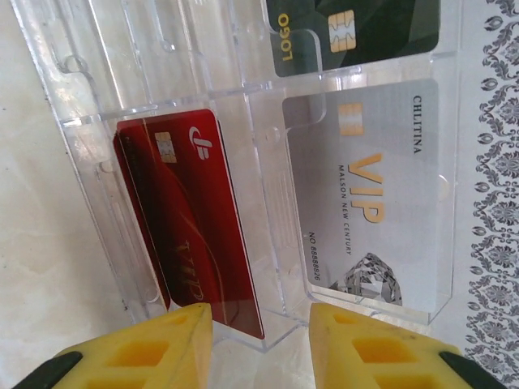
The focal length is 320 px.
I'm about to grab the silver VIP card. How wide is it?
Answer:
2.1 in
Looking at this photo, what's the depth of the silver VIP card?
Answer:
4.4 in
